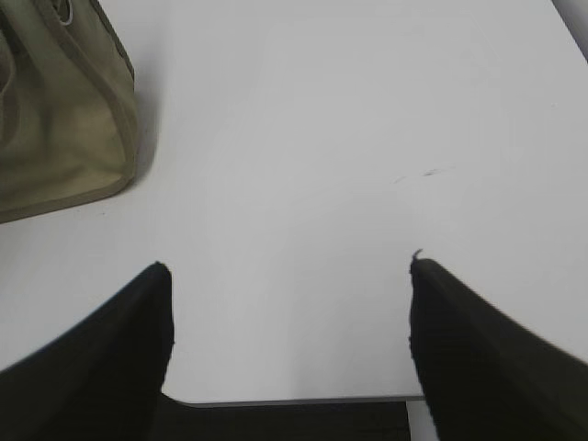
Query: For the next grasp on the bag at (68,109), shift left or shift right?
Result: Easy: left.
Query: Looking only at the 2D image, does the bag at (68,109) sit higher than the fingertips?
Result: Yes.
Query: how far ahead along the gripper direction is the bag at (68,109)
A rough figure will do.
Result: Around 28 centimetres forward.
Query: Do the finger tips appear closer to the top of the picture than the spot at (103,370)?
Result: Yes.
